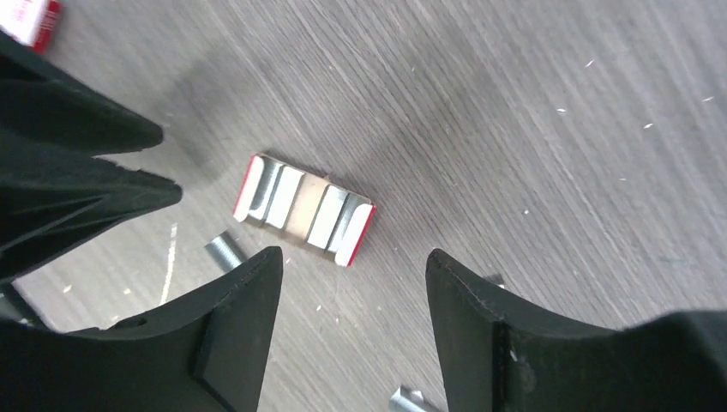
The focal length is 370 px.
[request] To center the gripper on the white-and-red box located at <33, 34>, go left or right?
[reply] left
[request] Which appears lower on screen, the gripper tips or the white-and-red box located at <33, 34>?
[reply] the gripper tips
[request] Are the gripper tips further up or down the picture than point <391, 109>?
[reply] down
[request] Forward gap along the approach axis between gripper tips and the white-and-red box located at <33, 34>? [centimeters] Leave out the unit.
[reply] 11.8
